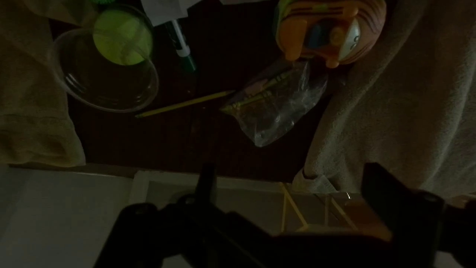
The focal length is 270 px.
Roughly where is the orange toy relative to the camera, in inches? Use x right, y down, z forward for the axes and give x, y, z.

(3.7, -4.4, 11.4)

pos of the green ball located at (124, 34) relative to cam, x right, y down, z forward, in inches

(-4.6, -4.0, 10.9)

